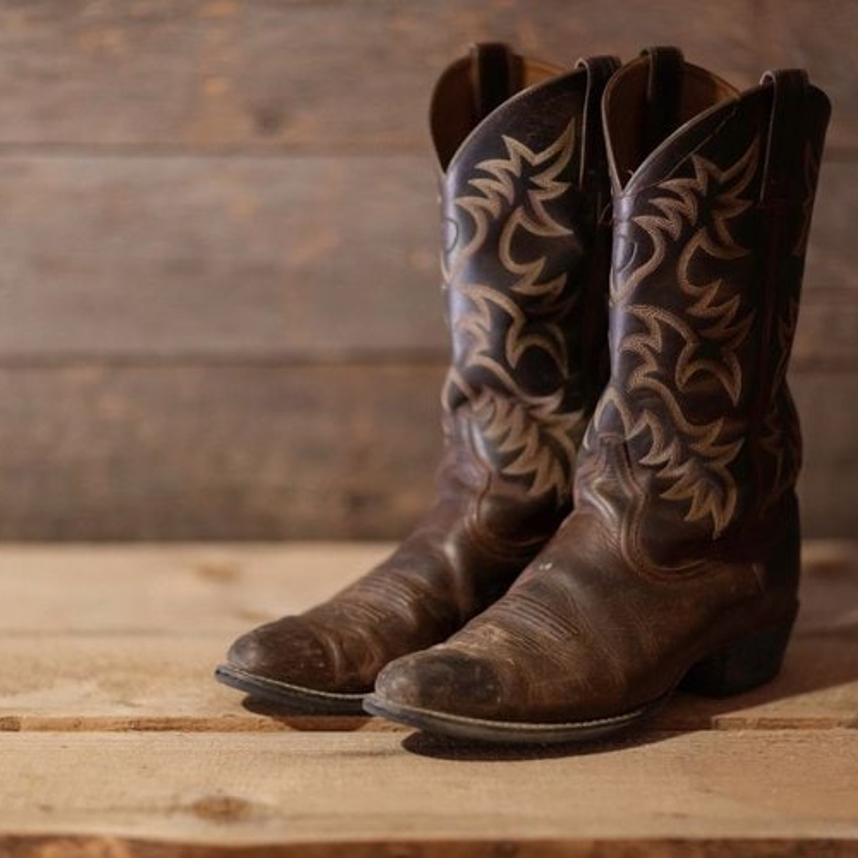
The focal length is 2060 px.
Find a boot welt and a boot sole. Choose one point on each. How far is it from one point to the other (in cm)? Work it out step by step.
Boot welt: at (505, 728), depth ≈ 108.7 cm
Boot sole: at (697, 678), depth ≈ 120.2 cm
Difference across the image ≈ 12.1 cm
Depth difference = 120.2 − 108.7 = 11.5 cm
Straight-line distance = √(difference across the image² + depth difference²) = √(12.1² + 11.5²) = 16.7 cm
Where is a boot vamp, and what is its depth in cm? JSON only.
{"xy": [580, 637], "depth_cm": 112.9}
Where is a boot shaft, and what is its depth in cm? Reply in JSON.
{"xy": [704, 294], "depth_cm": 114.3}
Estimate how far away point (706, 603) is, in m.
1.17
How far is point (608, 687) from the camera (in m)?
1.12
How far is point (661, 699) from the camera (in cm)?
115.6
